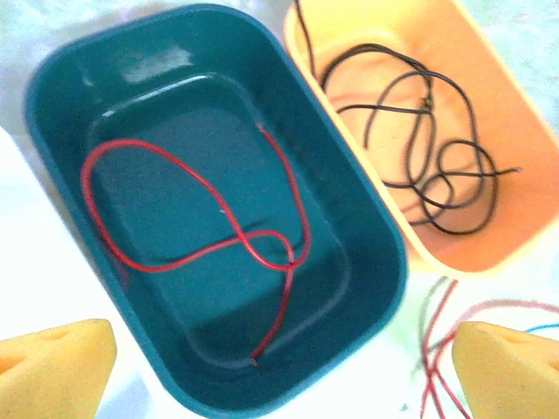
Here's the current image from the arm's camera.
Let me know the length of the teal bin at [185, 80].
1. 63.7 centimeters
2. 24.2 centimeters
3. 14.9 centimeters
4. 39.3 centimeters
2
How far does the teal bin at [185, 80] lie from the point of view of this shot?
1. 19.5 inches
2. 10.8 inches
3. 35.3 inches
2
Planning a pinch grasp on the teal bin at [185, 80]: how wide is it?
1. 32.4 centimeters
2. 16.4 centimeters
2
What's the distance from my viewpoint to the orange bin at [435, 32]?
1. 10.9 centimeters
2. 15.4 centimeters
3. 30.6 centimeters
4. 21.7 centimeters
3
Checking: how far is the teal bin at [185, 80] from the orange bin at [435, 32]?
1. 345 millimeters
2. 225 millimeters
2
